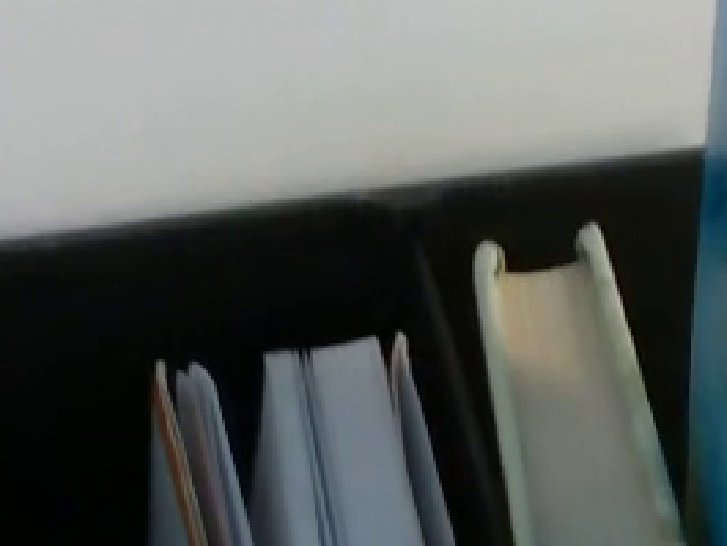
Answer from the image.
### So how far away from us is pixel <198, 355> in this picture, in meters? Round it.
0.29 meters, roughly.

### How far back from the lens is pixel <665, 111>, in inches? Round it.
13 inches.

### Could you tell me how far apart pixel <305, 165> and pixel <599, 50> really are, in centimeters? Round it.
Around 6 centimeters.

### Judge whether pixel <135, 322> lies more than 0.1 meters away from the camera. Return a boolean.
True

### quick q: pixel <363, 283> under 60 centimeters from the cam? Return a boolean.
True

